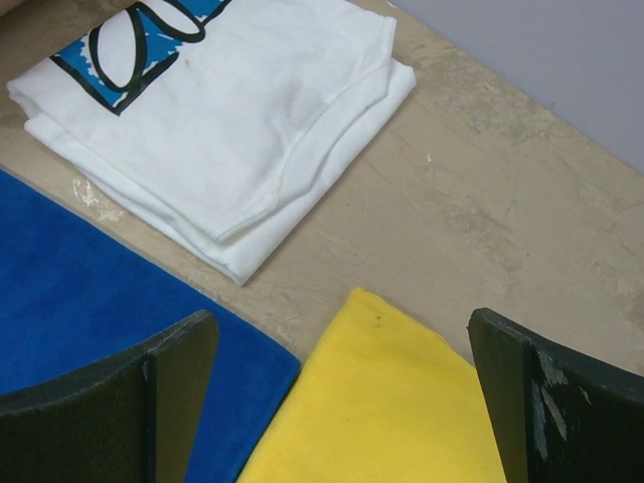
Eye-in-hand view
### Compare point column 548, row 425 with point column 282, row 169: which one is closer to the camera?
Point column 548, row 425

### How much distance separates the camera from point column 239, row 434?
27.9 cm

### Which is farther away in this picture, point column 412, row 50 or point column 516, row 447?
Point column 412, row 50

### For this image, determine the depth of point column 430, row 288.
35.7 cm

